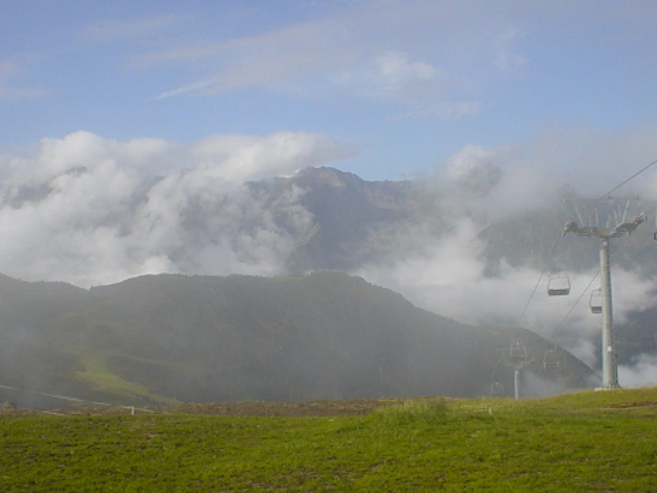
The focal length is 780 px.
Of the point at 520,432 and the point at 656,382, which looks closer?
the point at 520,432

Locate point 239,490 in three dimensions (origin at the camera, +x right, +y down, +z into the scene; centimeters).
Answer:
(-244, 669, 2140)

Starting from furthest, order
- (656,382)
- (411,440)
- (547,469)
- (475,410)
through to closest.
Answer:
(656,382), (475,410), (411,440), (547,469)

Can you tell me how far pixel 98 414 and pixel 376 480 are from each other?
1460 centimetres

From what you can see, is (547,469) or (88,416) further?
(88,416)

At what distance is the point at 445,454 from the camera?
23.9 m

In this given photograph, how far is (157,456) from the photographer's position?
2436 centimetres

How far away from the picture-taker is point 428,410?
31.3 meters

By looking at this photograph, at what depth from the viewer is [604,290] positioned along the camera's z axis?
45311 millimetres

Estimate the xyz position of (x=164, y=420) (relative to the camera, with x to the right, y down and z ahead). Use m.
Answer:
(-6.31, 6.70, 30.08)

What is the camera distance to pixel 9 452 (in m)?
23.7

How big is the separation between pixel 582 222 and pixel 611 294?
5668 mm

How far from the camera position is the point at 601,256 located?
151 ft

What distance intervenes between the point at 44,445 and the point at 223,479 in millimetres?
6477

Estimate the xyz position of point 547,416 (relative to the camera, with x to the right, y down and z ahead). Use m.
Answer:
(8.73, 6.76, 31.19)

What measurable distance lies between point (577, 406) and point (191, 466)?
20213mm

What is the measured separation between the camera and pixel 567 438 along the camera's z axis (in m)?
25.2

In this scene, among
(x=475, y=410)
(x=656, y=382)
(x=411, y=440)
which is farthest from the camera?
(x=656, y=382)

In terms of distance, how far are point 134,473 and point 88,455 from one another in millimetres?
2170

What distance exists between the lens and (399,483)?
70.2 ft

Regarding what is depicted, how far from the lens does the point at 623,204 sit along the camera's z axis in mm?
49641

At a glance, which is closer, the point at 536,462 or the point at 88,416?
the point at 536,462

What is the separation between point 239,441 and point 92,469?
18.6 feet
